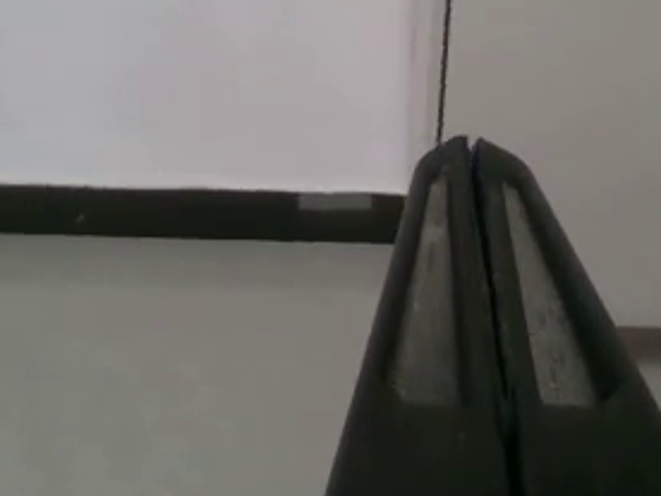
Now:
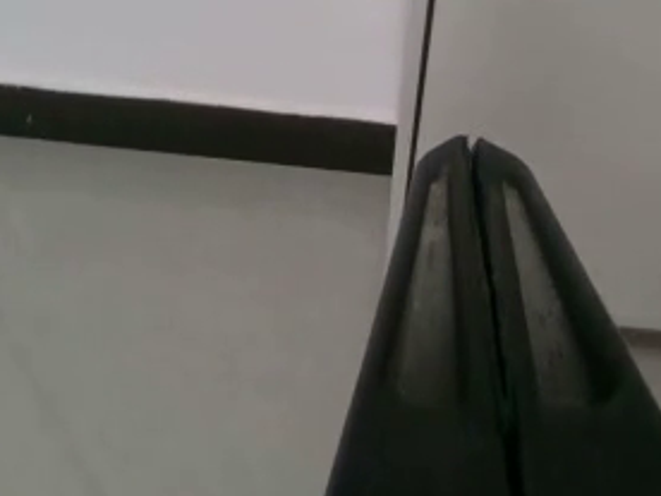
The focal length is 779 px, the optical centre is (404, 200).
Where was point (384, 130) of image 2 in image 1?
[396, 200]
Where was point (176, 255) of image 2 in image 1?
[222, 319]
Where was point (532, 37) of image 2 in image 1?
[525, 68]
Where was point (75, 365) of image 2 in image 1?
[142, 418]
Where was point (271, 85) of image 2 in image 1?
[297, 167]
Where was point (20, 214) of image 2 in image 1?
[80, 296]
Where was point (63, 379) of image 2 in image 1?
[132, 431]
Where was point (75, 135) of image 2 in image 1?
[124, 227]
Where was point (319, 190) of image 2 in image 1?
[344, 256]
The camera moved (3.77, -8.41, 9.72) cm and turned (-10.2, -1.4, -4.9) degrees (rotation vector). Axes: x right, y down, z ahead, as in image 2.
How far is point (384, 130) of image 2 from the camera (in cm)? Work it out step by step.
In image 1: (396, 200)
Lens distortion: small
With the camera's turn undone = (396, 200) rotated by (10.2, 1.4, 4.9) degrees = (421, 60)
Disparity in y = 60 − 130 = -70 px
Pixels from centre = 60 − 200 = -140 px
Depth = (focal length × move down − pixels from centre × move ahead) / disparity = (779 × (-8.41) − (-140) × 9.72) / (-70) = (-6551.39 − (-1360.8)) / (-70) = -5190.59 / (-70) = 74.2 cm
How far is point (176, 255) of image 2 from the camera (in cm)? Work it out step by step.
In image 1: (222, 319)
Lens distortion: small
With the camera's turn undone = (222, 319) rotated by (10.2, 1.4, 4.9) degrees = (240, 164)
Disparity in y = 164 − 255 = -91 px
Pixels from centre = 164 − 200 = -36 px
Depth = (focal length × move down − pixels from centre × move ahead) / disparity = (779 × (-8.41) − (-36) × 9.72) / (-91) = (-6551.39 − (-349.92)) / (-91) = -6201.47 / (-91) = 68.1 cm
